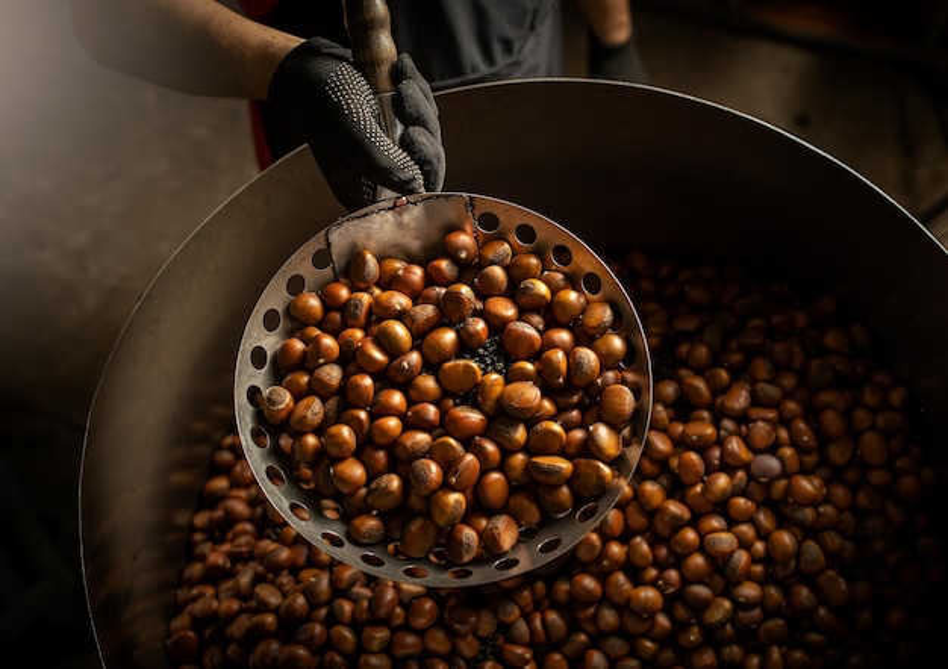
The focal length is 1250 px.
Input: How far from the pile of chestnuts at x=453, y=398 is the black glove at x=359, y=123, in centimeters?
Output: It's about 22.2 centimeters.
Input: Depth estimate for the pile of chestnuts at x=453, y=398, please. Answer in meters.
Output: 0.966 meters.
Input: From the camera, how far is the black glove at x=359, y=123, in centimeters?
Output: 93.6 centimeters from the camera.
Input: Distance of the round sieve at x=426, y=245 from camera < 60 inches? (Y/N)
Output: Y
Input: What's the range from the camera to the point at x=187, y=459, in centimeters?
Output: That's 112.3 centimeters.
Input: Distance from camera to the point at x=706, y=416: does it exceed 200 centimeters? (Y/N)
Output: N
